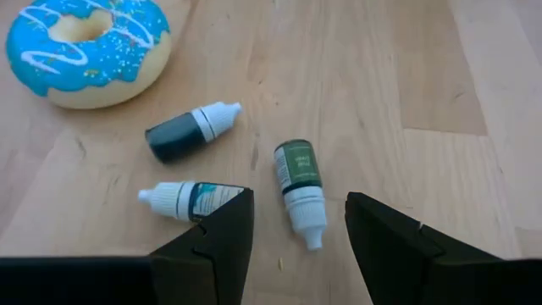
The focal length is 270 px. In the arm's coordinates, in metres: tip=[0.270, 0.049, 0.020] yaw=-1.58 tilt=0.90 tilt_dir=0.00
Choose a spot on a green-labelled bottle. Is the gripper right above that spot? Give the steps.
Green-labelled bottle: at (301, 191)
Spot straight below the gripper: (297, 208)
Error right in the image ≈ 0.002 m
Error up in the image ≈ 0.007 m
Image right, in the arm's axes = (cos(yaw), sin(yaw)) = (cos(-1.58), sin(-1.58)) = (-0.009, -1.000)
Image up, in the arm's axes = (-sin(yaw), cos(yaw)) = (1.000, -0.009)
Move = error right × image right + error up × image up = 0.002 × (-0.009, -1.000) + 0.007 × (1.000, -0.009) = (0.007, -0.002) m
New position = tip + move = (0.270, 0.049) + (0.007, -0.002) = (0.277, 0.047) m
Distance to move = √(0.007² + (-0.002)²) = 0.007 m
Lined up (within 0.02 m)? 0.007 < 0.02, so yes
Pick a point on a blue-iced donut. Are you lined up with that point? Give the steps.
Blue-iced donut: at (85, 46)
Spot straight below the gripper: (297, 208)
Error right in the image ≈ -0.106 m
Error up in the image ≈ 0.077 m
Image right, in the arm's axes = (cos(yaw), sin(yaw)) = (cos(-1.58), sin(-1.58)) = (-0.009, -1.000)
Image up, in the arm's axes = (-sin(yaw), cos(yaw)) = (1.000, -0.009)
Move = error right × image right + error up × image up = -0.106 × (-0.009, -1.000) + 0.077 × (1.000, -0.009) = (0.078, 0.105) m
New position = tip + move = (0.270, 0.049) + (0.078, 0.105) = (0.348, 0.154) m
Distance to move = √(0.078² + 0.105²) = 0.131 m
Lined up (within 0.02 m)? 0.131 ≥ 0.02, so no
